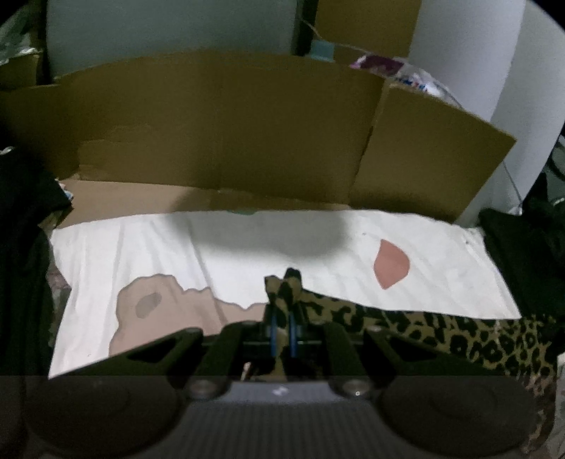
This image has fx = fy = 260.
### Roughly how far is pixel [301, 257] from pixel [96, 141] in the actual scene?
363 mm.

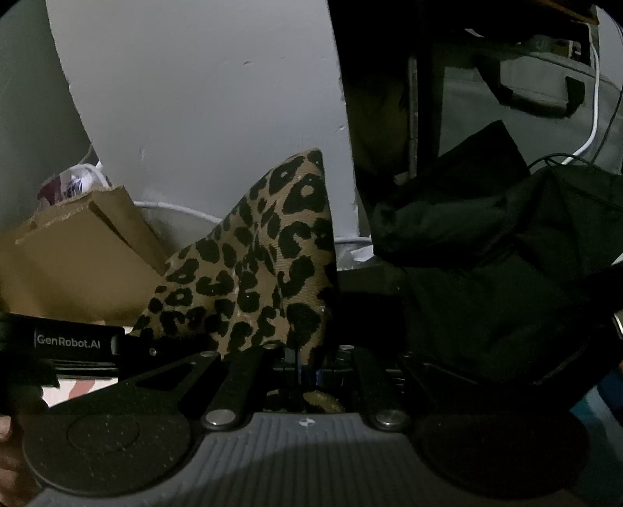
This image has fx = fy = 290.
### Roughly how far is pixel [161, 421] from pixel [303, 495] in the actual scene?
35 mm.

